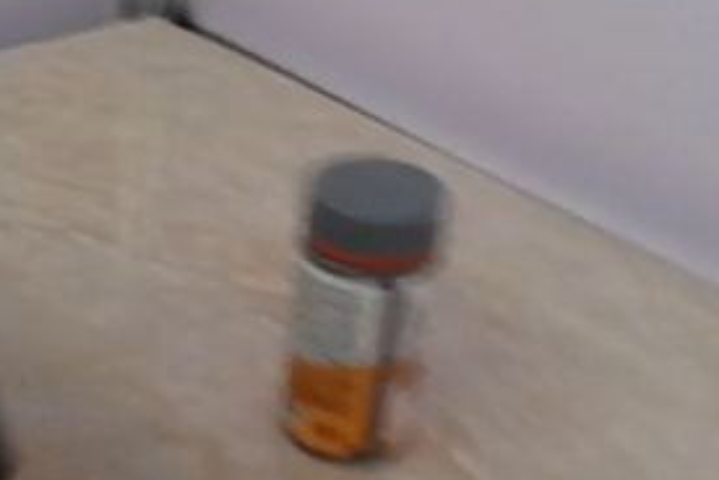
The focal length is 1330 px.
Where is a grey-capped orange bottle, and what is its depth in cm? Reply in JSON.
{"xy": [373, 210], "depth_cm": 45.4}
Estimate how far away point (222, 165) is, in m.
0.717
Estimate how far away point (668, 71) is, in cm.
67.4
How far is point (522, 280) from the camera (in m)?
0.645
